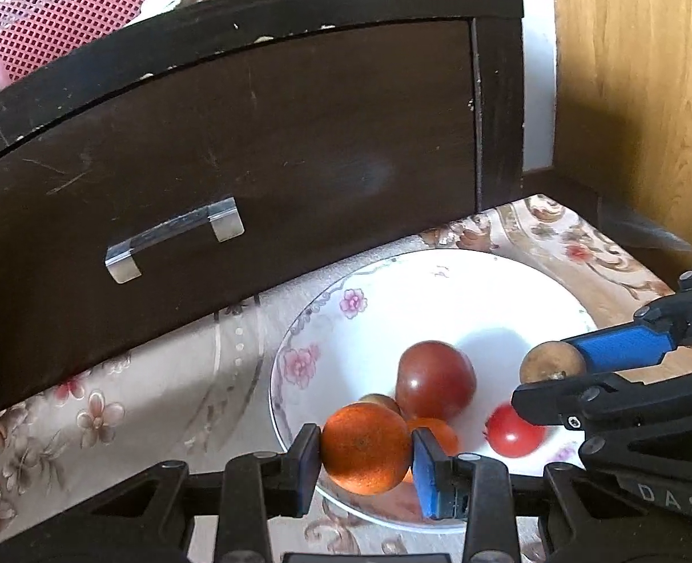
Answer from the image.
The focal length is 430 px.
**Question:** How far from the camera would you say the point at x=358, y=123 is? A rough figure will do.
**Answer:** Relative to the camera, the point at x=358, y=123 sits at a depth of 27 centimetres.

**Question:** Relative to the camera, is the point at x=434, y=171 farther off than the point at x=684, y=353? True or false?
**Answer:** true

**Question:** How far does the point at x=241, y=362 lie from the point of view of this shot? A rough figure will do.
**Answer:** Measured from the camera, the point at x=241, y=362 is 28 centimetres away.

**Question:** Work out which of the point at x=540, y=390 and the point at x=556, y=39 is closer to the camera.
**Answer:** Comparing the point at x=540, y=390 and the point at x=556, y=39, the smaller distance from the camera belongs to the point at x=540, y=390.

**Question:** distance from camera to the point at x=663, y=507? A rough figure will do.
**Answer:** The point at x=663, y=507 has a depth from the camera of 6 centimetres.

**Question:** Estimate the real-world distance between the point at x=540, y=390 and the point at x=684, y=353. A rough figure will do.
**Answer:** The point at x=540, y=390 and the point at x=684, y=353 are 17 centimetres apart.

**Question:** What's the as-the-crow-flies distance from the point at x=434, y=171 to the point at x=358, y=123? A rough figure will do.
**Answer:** The distance from the point at x=434, y=171 to the point at x=358, y=123 is 7 centimetres.

